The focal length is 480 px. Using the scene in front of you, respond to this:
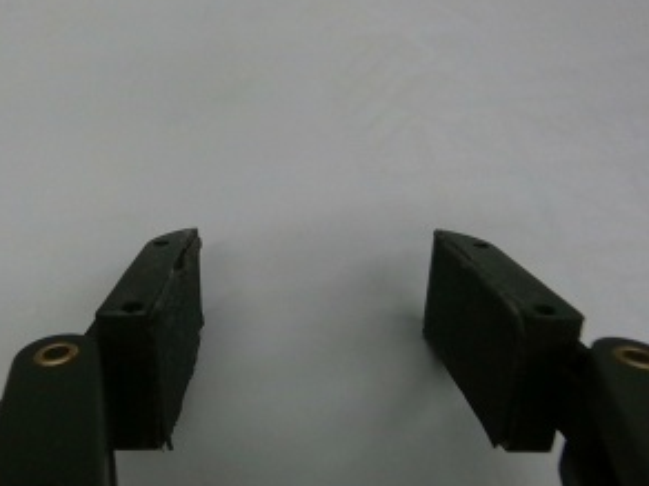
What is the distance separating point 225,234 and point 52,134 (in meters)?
0.071

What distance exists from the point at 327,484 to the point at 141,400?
0.177 feet

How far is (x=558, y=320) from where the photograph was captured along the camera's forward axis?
6.8cm

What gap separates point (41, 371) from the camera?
57 millimetres

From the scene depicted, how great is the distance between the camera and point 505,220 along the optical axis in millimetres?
140

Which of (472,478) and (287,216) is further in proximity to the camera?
(287,216)

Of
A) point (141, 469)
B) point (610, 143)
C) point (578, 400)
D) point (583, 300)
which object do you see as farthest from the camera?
point (610, 143)

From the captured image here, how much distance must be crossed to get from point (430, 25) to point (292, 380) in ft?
0.463

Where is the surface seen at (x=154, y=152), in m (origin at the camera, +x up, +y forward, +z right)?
(0.029, 0.146, -0.053)

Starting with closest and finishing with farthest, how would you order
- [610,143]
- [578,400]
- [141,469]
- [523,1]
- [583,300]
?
[578,400] < [141,469] < [583,300] < [610,143] < [523,1]

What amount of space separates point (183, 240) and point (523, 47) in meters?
0.148

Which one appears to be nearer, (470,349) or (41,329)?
(470,349)

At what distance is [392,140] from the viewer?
0.154 metres

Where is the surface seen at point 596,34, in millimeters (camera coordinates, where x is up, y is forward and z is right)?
(76, 186, 98)

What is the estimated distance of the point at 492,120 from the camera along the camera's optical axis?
160 mm

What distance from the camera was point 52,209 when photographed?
0.132m

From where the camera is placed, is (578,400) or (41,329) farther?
(41,329)

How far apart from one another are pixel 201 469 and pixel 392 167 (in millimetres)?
97

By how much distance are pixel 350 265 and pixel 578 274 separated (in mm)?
59

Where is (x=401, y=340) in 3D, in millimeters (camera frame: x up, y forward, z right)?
(-24, 122, 18)

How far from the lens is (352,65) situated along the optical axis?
0.560ft

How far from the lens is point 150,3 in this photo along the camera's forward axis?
0.185 m

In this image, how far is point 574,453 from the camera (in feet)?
0.218
